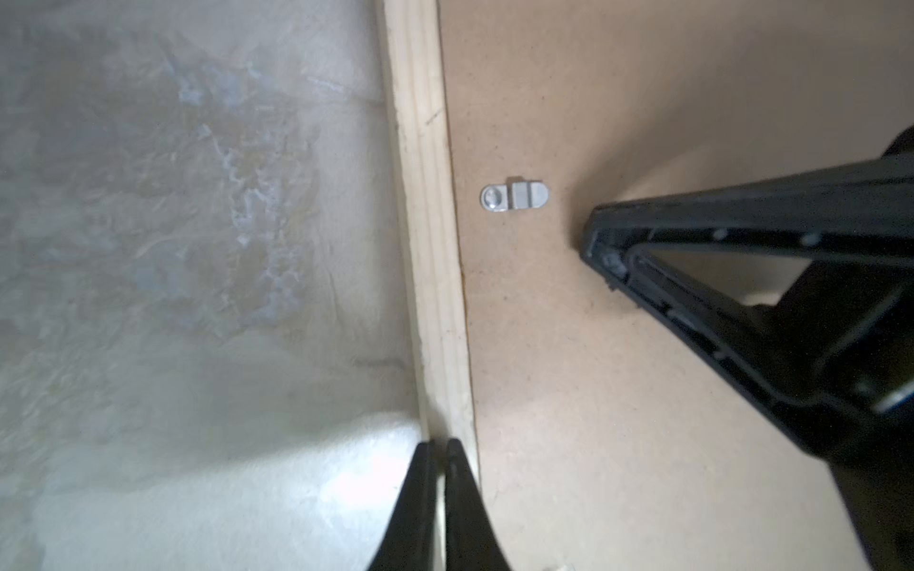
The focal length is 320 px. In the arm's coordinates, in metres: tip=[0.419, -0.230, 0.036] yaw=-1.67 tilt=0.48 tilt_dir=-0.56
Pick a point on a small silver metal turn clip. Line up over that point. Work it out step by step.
Small silver metal turn clip: pixel (515, 196)
Going straight down, the gripper lands at: (423, 425)
Error right in the picture: about 0.032 m
Error up in the picture: about 0.077 m
Picture right, in the arm's axes = (cos(yaw), sin(yaw)) = (cos(-1.67), sin(-1.67)) = (-0.099, -0.995)
Picture up, in the arm's axes = (-sin(yaw), cos(yaw)) = (0.995, -0.099)
Move = error right * picture right + error up * picture up = 0.032 * (-0.099, -0.995) + 0.077 * (0.995, -0.099) = (0.073, -0.039) m
Target = tip + move = (0.419, -0.230) + (0.073, -0.039) = (0.492, -0.269) m
Length of the move = sqrt(0.073^2 + (-0.039)^2) = 0.083 m
Lined up before moving (within 0.02 m)? 0.083 >= 0.02, so no
